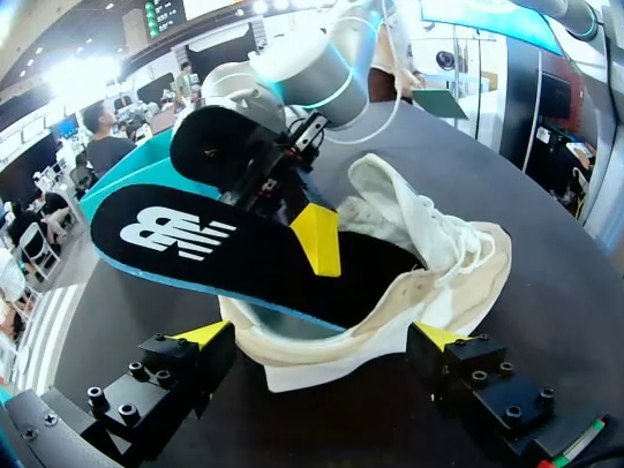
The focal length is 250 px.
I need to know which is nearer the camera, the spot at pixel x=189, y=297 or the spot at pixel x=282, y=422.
the spot at pixel x=282, y=422

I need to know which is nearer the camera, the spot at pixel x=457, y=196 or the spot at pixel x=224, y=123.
the spot at pixel x=224, y=123

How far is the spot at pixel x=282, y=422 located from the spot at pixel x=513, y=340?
23.5 cm

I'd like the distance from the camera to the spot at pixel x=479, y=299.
16.5 cm

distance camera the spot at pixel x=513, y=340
16.4 cm

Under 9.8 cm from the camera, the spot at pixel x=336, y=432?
no

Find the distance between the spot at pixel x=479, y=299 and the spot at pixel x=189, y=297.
32.9 cm

